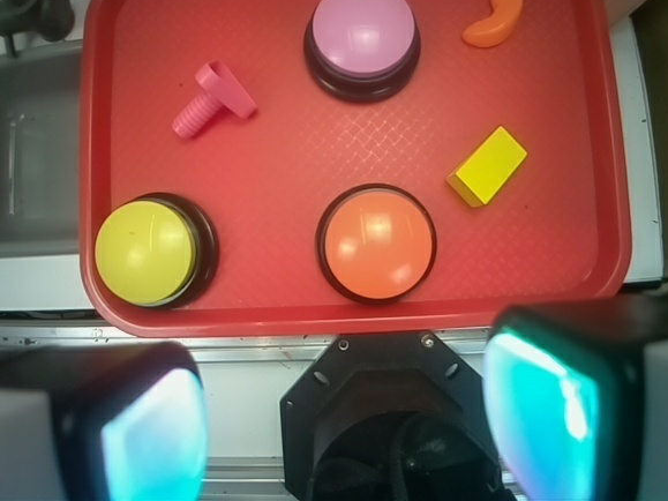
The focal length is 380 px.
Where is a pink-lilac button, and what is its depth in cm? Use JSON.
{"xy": [361, 30], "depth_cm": 25.9}
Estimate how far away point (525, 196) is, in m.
0.290
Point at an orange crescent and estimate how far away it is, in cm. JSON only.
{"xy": [495, 16], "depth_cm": 28.2}
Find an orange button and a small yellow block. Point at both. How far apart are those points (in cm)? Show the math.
Orange button: at (376, 242), depth ≈ 25.1 cm
Small yellow block: at (488, 165), depth ≈ 26.9 cm
Gap across the image ≈ 9.7 cm
Depth gap = 26.9 - 25.1 = 1.8 cm
Distance = sqrt(gap across the image^2 + depth gap^2) = sqrt(9.7^2 + 1.8^2) = 9.9 cm
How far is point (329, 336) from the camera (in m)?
0.282
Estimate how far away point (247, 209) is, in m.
0.286
